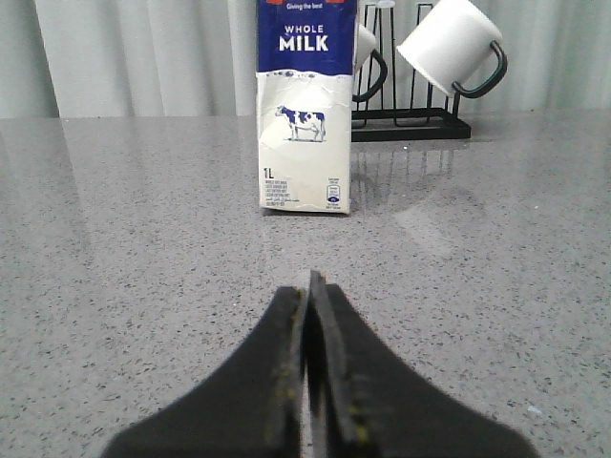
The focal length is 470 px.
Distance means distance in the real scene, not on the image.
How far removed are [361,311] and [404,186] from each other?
207mm

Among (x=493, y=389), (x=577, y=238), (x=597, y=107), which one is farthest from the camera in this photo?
(x=597, y=107)

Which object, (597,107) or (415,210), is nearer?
(415,210)

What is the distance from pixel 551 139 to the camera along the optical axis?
1.896 ft

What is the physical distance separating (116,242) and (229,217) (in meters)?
0.088

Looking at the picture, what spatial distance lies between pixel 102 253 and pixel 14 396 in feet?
0.447

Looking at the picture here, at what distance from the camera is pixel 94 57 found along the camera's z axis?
0.739 m

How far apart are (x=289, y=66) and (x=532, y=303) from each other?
22.3 cm

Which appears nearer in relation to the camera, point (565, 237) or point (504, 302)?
point (504, 302)

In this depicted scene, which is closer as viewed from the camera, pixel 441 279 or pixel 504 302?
pixel 504 302

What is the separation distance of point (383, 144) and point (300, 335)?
20.05 inches

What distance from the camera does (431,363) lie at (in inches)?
8.79

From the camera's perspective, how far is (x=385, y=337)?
242mm

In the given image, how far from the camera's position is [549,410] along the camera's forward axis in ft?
0.642

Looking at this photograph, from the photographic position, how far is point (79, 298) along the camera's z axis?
28.4cm

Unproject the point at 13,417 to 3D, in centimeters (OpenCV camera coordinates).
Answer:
(-12.5, 8.9, 20.0)

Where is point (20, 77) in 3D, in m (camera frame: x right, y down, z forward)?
(-0.460, -0.209, 0.759)

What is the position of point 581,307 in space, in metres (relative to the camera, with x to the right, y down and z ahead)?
(0.152, 0.055, 0.260)

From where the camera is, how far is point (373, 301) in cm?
27.0

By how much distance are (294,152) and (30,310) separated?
20.3 centimetres

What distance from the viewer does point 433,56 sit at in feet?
1.747

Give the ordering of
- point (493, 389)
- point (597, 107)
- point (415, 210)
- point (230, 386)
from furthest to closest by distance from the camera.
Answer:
point (597, 107), point (415, 210), point (493, 389), point (230, 386)

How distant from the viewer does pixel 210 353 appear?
0.233 meters
